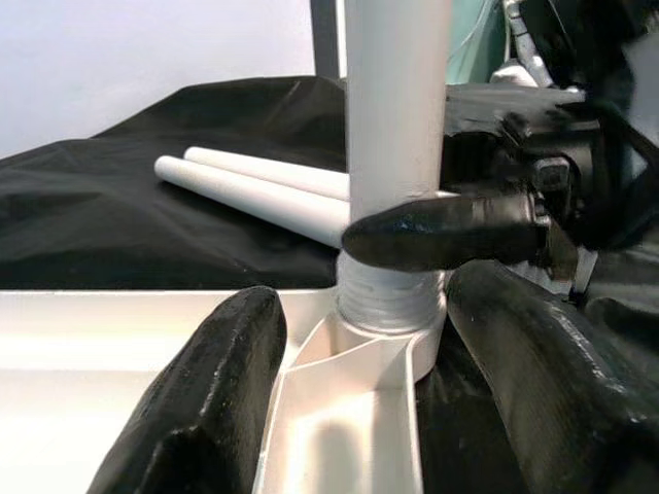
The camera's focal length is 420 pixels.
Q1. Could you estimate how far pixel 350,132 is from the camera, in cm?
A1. 15.4 centimeters

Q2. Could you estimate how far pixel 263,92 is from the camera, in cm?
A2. 49.5 centimeters

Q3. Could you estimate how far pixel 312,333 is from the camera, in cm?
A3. 17.4 centimeters

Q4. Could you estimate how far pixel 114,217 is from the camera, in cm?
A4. 28.5 centimeters

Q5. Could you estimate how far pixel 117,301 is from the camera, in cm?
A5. 17.9 centimeters

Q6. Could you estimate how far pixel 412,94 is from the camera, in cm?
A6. 13.5 centimeters

